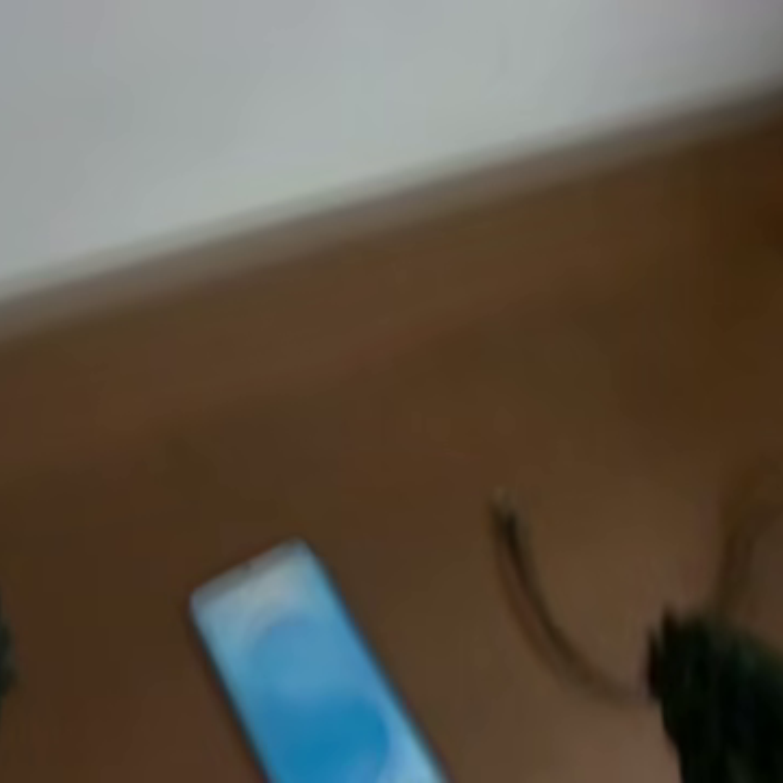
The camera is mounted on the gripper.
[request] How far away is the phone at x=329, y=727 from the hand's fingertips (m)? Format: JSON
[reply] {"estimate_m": 0.305}
